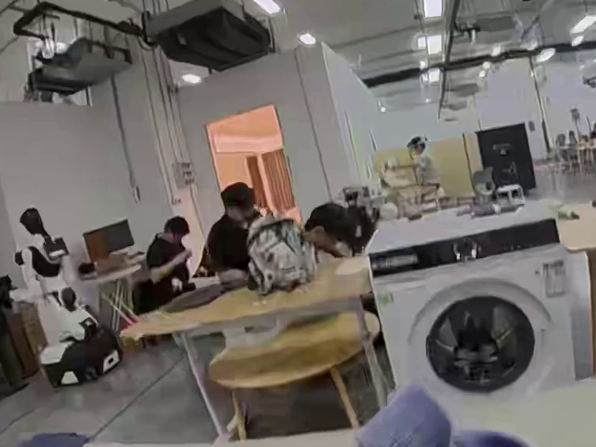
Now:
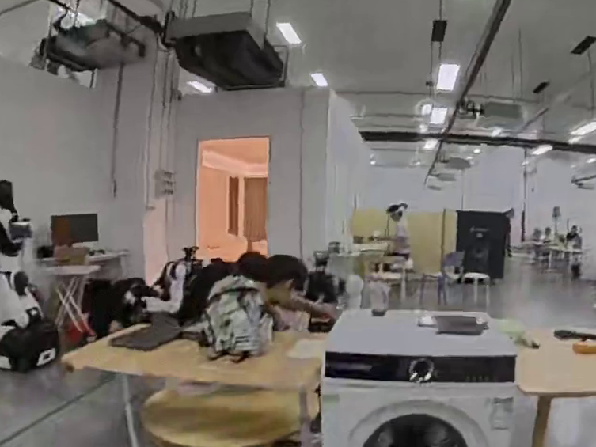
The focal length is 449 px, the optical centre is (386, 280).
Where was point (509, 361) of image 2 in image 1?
[550, 225]
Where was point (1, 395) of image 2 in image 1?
[74, 408]
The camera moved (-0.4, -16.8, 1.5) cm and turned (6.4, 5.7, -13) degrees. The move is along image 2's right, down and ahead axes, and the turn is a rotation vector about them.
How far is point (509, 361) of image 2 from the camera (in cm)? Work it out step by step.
Match in image 1: (550, 225)
Lens distortion: too large to triangulate
Estimated depth ~ 129.6 cm
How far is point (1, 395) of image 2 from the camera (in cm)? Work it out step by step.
Match in image 1: (74, 408)
Lens distortion: too large to triangulate
Estimated depth ~ 242.1 cm
